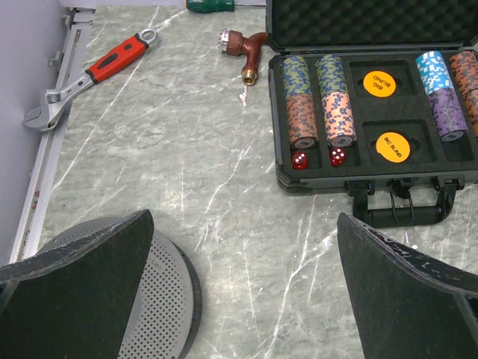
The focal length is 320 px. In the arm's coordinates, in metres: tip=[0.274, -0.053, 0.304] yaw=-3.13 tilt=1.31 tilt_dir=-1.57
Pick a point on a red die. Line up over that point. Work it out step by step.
Red die: at (337, 155)
Spot straight below the gripper: (242, 287)
Offset right in the image ≈ 0.122 m
Offset up in the image ≈ 0.166 m
Image right, in the arm's axes = (cos(yaw), sin(yaw)) = (cos(-3.13), sin(-3.13)) = (-1.000, -0.012)
Image up, in the arm's axes = (-sin(yaw), cos(yaw)) = (0.012, -1.000)
Move = offset right · image right + offset up · image up = 0.122 · (-1.000, -0.012) + 0.166 · (0.012, -1.000) = (-0.120, -0.167) m
Target = tip + move = (0.274, -0.053) + (-0.120, -0.167) = (0.154, -0.220) m
Distance to move = √((-0.120)² + (-0.167)²) = 0.206 m
Already lined up (within 0.02 m)? 0.206 ≥ 0.02, so no
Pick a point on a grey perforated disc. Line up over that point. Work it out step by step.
Grey perforated disc: at (163, 321)
Spot straight below the gripper: (242, 287)
Offset right in the image ≈ -0.083 m
Offset up in the image ≈ -0.044 m
Image right, in the arm's axes = (cos(yaw), sin(yaw)) = (cos(-3.13), sin(-3.13)) = (-1.000, -0.012)
Image up, in the arm's axes = (-sin(yaw), cos(yaw)) = (0.012, -1.000)
Move = offset right · image right + offset up · image up = -0.083 · (-1.000, -0.012) + (-0.044) · (0.012, -1.000) = (0.082, 0.045) m
Target = tip + move = (0.274, -0.053) + (0.082, 0.045) = (0.356, -0.008) m
Distance to move = √(0.082² + 0.045²) = 0.094 m
Already lined up (within 0.02 m)? 0.094 ≥ 0.02, so no
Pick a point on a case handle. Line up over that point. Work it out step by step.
Case handle: at (393, 217)
Spot straight below the gripper: (242, 287)
Offset right in the image ≈ 0.198 m
Offset up in the image ≈ 0.090 m
Image right, in the arm's axes = (cos(yaw), sin(yaw)) = (cos(-3.13), sin(-3.13)) = (-1.000, -0.012)
Image up, in the arm's axes = (-sin(yaw), cos(yaw)) = (0.012, -1.000)
Move = offset right · image right + offset up · image up = 0.198 · (-1.000, -0.012) + 0.090 · (0.012, -1.000) = (-0.197, -0.092) m
Target = tip + move = (0.274, -0.053) + (-0.197, -0.092) = (0.077, -0.145) m
Distance to move = √((-0.197)² + (-0.092)²) = 0.217 m
Already lined up (within 0.02 m)? 0.217 ≥ 0.02, so no
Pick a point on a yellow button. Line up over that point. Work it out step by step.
Yellow button: at (393, 145)
Spot straight below the gripper: (242, 287)
Offset right in the image ≈ 0.206 m
Offset up in the image ≈ 0.190 m
Image right, in the arm's axes = (cos(yaw), sin(yaw)) = (cos(-3.13), sin(-3.13)) = (-1.000, -0.012)
Image up, in the arm's axes = (-sin(yaw), cos(yaw)) = (0.012, -1.000)
Move = offset right · image right + offset up · image up = 0.206 · (-1.000, -0.012) + 0.190 · (0.012, -1.000) = (-0.204, -0.192) m
Target = tip + move = (0.274, -0.053) + (-0.204, -0.192) = (0.070, -0.245) m
Distance to move = √((-0.204)² + (-0.192)²) = 0.280 m
Already lined up (within 0.02 m)? 0.280 ≥ 0.02, so no
